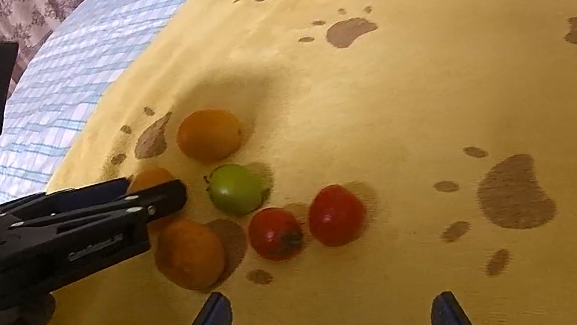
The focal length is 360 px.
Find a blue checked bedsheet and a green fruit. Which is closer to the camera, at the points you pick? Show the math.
Blue checked bedsheet: pixel (103, 36), depth ≈ 44.6 cm
Green fruit: pixel (236, 192), depth ≈ 19.0 cm
Comparison: 19.0 < 44.6
Closer: green fruit
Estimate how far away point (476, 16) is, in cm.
23.6
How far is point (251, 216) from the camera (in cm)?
19.8
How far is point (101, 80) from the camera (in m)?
0.364
